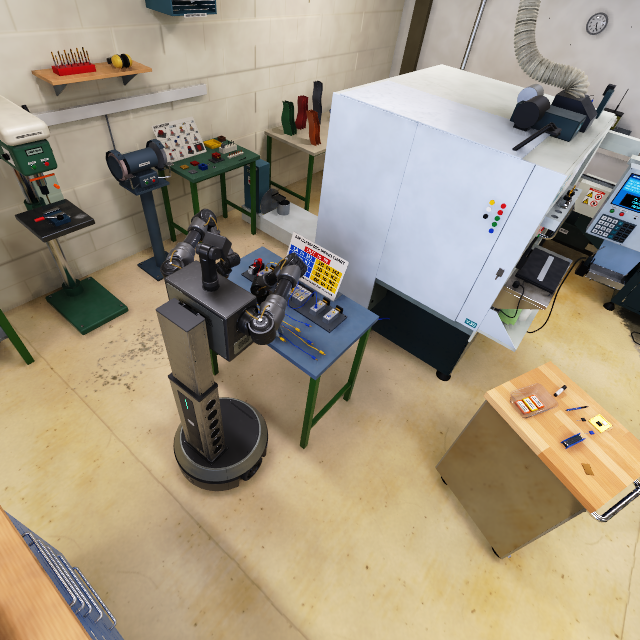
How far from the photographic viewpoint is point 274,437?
2.620 meters

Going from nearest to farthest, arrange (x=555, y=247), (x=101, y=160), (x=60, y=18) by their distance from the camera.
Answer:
(x=60, y=18), (x=101, y=160), (x=555, y=247)

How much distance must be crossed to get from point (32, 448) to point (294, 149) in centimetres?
413.4

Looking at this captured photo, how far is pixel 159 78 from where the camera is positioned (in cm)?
313.4

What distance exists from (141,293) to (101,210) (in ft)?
2.525

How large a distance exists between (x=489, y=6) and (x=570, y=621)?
19.529ft

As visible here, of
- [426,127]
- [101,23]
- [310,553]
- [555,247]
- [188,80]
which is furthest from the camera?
[555,247]

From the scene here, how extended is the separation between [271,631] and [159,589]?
605 millimetres

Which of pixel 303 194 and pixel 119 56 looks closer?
pixel 119 56

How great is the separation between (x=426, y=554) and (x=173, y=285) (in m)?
2.023

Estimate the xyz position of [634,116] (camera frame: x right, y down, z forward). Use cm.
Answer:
(350.3, -226.7, 430.7)

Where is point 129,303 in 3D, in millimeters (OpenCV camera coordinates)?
(-1643, -142, 3335)

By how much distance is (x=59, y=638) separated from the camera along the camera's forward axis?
1.152 metres

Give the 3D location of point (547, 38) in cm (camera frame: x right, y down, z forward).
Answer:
(260.4, -322.2, 442.5)

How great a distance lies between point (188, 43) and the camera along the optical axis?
3174 mm

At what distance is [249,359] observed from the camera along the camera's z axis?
3.058m

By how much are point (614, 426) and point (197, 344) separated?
1949 mm

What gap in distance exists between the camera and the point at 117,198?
3374mm

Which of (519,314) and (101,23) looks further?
(101,23)

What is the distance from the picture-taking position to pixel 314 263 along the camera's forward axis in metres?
2.337

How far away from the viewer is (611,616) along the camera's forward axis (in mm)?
2109

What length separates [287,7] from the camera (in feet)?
12.279
